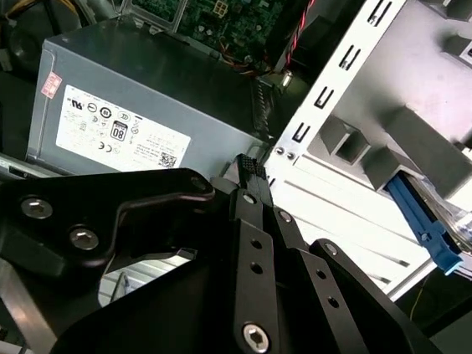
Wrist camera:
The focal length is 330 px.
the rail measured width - 0.8 inches
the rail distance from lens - 11.2 inches
